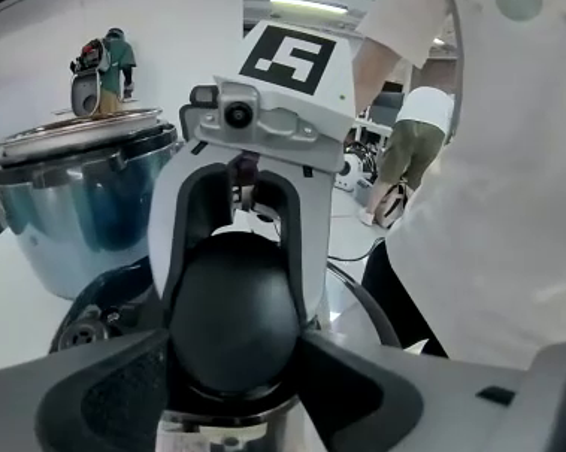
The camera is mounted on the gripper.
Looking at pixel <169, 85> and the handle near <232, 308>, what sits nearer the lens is the handle near <232, 308>.
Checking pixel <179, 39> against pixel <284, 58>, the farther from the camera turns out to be pixel <179, 39>.
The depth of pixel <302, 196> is 134 millimetres.
